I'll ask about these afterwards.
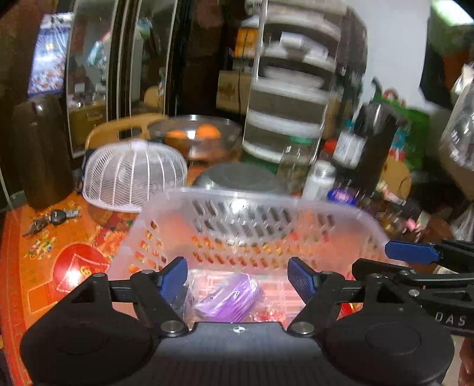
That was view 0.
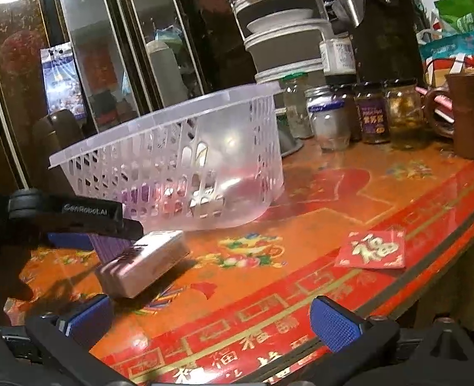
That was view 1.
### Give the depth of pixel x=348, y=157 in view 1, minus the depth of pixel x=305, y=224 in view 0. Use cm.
16.6

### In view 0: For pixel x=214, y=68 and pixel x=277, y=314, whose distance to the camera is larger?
pixel x=214, y=68

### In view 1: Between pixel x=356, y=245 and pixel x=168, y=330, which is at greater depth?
pixel x=356, y=245

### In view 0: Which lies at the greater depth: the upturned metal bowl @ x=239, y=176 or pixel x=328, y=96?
pixel x=328, y=96

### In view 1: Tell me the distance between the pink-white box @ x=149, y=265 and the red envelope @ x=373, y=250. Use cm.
17.2

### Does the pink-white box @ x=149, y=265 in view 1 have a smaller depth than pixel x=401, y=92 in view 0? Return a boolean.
True

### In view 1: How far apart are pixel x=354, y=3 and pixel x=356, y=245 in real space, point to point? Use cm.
51.6

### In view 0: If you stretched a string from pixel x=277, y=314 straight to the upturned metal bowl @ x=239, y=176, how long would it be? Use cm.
28.2

